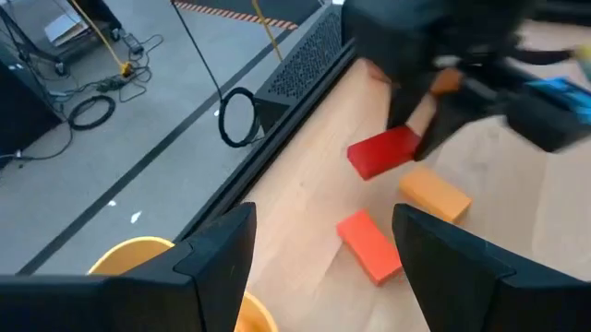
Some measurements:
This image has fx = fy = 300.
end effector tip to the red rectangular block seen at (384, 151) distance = 163 millimetres
